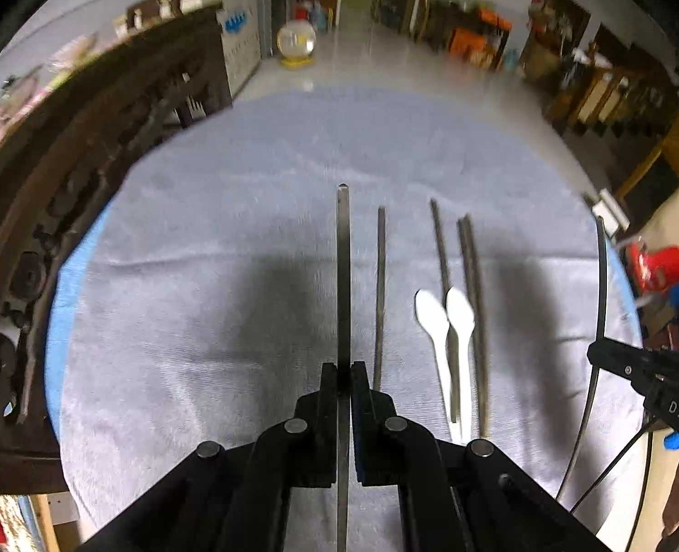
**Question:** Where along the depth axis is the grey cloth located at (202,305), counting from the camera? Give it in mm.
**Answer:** 212 mm.

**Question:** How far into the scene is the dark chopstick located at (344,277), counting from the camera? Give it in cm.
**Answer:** 12.4 cm.

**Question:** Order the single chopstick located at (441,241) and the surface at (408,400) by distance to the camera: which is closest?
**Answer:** The surface at (408,400).

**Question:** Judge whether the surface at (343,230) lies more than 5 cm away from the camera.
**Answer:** Yes.

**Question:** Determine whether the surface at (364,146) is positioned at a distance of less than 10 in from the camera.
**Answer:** No.

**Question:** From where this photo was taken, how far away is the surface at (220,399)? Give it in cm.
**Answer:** 17.8 cm.

